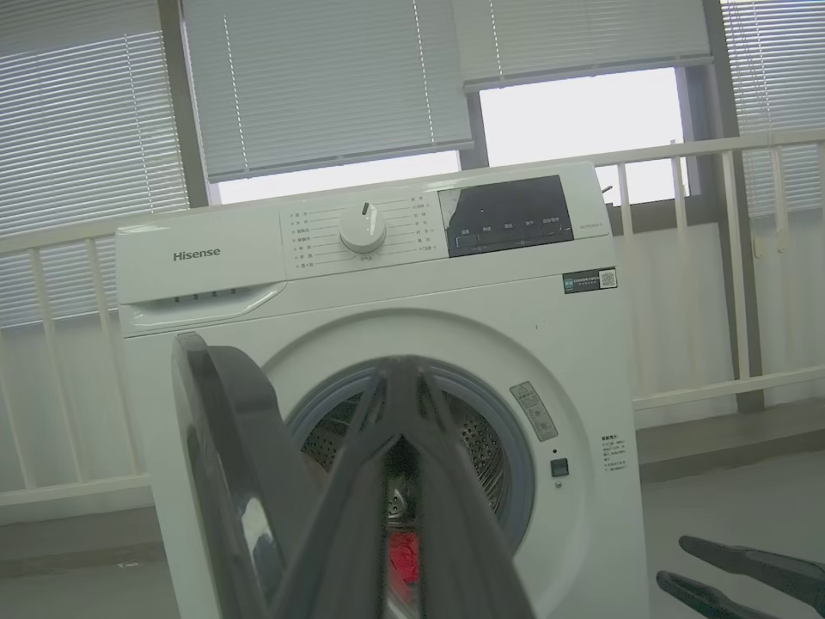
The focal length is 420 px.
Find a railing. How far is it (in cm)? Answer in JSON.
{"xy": [699, 388], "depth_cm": 143.1}
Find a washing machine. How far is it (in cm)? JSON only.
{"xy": [448, 269], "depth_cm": 50.8}
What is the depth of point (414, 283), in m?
0.506
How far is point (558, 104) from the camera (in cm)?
142.3
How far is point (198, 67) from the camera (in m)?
1.336
